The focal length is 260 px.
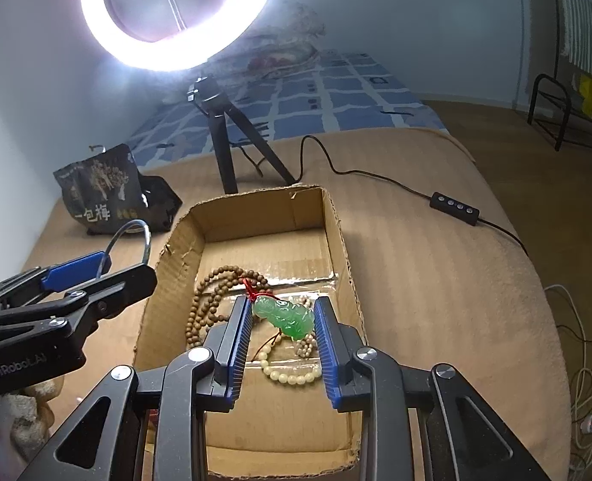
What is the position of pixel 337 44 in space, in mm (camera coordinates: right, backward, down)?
(242, -1145, -1068)

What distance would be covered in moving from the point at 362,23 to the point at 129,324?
1588 millimetres

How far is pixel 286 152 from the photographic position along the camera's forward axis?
450 millimetres

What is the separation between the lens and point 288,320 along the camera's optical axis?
12.0cm

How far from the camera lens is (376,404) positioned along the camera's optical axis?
57 mm

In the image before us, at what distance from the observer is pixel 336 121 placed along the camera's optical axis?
536 mm

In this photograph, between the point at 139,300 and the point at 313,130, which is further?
the point at 313,130

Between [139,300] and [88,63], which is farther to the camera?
[88,63]

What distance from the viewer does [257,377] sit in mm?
205

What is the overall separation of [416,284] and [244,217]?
0.664ft

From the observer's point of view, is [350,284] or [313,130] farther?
[313,130]

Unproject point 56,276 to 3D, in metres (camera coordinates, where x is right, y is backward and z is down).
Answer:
(-0.167, -0.127, 0.026)

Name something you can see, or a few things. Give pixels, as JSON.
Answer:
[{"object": "white knitted glove", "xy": [26, 418]}]

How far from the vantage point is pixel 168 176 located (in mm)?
474

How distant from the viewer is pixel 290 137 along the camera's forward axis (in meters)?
0.510

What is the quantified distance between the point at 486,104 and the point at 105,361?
6.977ft

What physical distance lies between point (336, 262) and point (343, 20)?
1442 mm

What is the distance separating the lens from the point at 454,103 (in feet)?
4.201
